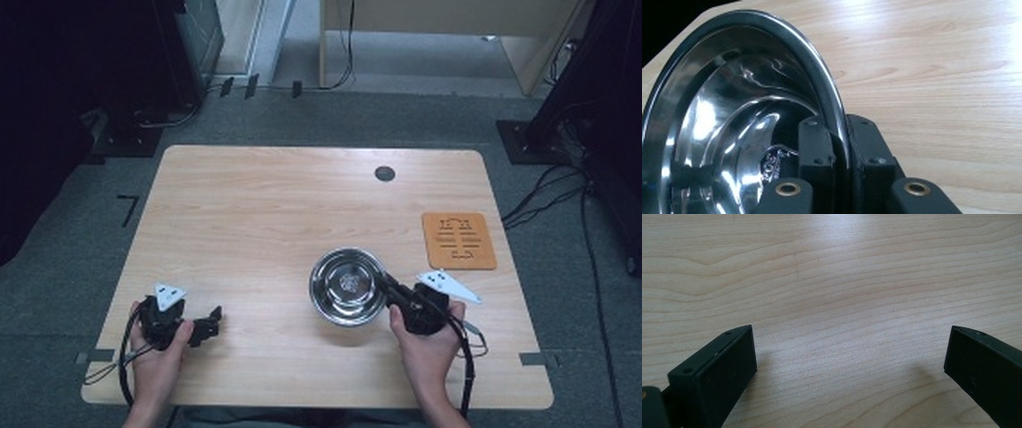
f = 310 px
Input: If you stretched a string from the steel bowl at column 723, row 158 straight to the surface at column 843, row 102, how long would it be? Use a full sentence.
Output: The distance of the steel bowl at column 723, row 158 from the surface at column 843, row 102 is about 123 millimeters.
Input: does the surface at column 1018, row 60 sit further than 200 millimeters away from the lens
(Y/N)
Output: Y
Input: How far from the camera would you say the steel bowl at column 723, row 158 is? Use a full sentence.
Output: The steel bowl at column 723, row 158 is at a depth of 182 millimeters.
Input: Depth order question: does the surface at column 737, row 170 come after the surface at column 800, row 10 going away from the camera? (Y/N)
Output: N
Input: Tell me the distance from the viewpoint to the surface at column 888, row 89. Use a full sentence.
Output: Seen from the camera, the surface at column 888, row 89 lies at a depth of 263 millimeters.
